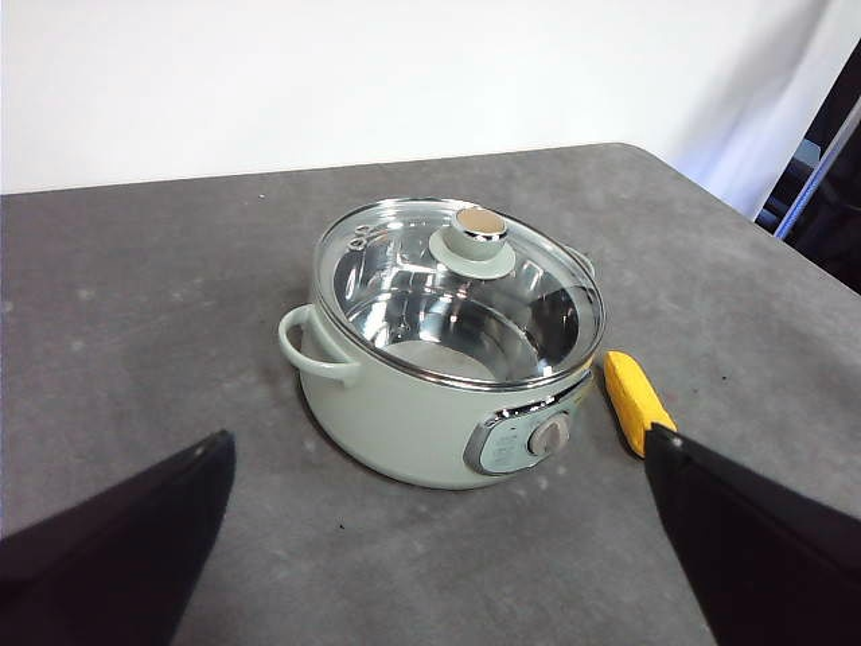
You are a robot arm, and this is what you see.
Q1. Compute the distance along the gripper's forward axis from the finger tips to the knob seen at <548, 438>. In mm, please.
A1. 278

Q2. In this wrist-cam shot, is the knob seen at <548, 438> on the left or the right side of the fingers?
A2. right

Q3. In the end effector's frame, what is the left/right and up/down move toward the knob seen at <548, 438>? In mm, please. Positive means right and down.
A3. 79, 165

